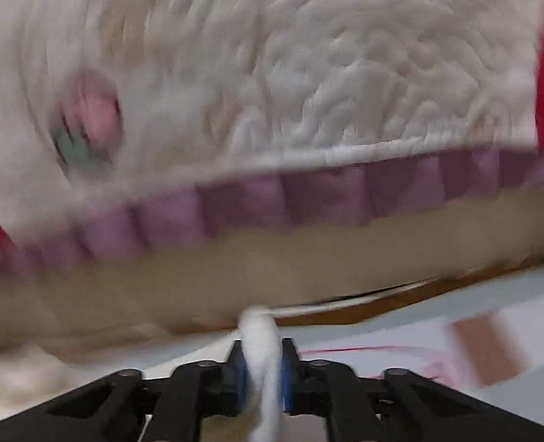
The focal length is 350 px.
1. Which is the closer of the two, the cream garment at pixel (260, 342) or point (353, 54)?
cream garment at pixel (260, 342)
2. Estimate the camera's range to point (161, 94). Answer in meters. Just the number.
0.218
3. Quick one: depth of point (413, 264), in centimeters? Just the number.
28.1
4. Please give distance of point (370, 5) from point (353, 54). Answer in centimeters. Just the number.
3.7
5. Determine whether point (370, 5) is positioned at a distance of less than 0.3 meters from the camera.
yes
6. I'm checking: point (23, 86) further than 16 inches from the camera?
no
